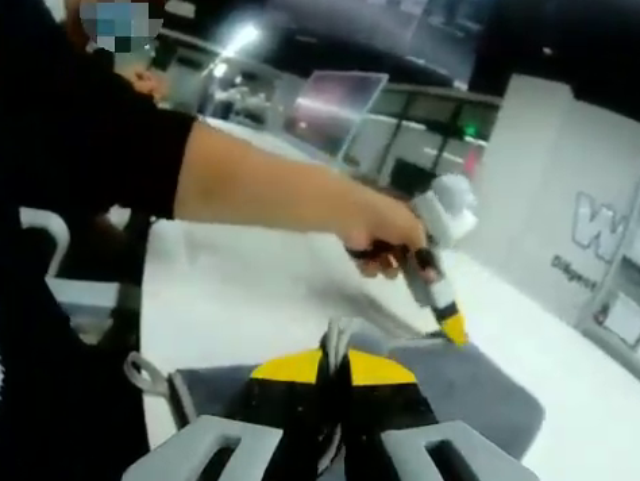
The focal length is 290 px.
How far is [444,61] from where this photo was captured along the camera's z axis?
0.505 meters

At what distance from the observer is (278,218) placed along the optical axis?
291 mm

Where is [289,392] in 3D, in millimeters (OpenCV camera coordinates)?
(-10, 48, 81)

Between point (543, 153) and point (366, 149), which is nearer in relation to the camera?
point (543, 153)

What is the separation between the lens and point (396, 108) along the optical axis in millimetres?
4184

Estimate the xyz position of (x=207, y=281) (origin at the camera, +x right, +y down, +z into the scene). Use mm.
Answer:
(-121, 46, 291)

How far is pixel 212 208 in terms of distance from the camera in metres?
0.272

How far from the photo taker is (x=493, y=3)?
412 millimetres

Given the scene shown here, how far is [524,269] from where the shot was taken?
222.3 centimetres

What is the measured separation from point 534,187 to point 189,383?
9.617 feet

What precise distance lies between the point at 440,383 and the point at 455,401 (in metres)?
0.028

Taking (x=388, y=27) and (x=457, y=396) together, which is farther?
(x=388, y=27)

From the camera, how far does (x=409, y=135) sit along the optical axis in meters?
4.003

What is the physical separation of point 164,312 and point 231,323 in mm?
63

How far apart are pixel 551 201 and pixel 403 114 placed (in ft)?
9.205

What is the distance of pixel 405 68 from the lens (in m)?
0.554

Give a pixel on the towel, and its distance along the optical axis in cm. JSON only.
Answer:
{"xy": [489, 391], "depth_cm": 25.6}

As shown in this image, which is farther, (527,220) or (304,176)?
(527,220)
